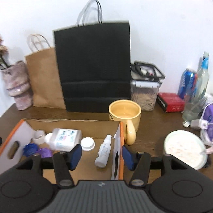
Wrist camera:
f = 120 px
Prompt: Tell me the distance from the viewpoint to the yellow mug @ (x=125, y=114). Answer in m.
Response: 0.396 m.

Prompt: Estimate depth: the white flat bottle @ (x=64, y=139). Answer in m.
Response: 0.306 m.

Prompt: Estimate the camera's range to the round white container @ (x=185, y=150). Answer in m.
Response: 0.236 m.

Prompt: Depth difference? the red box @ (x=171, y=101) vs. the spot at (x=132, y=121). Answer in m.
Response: 0.127 m.

